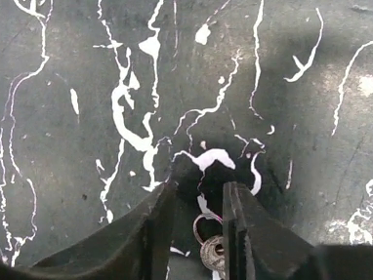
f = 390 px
**Under 1cm from my fingertips to the key at (213, 252)? Answer yes or no.**
no

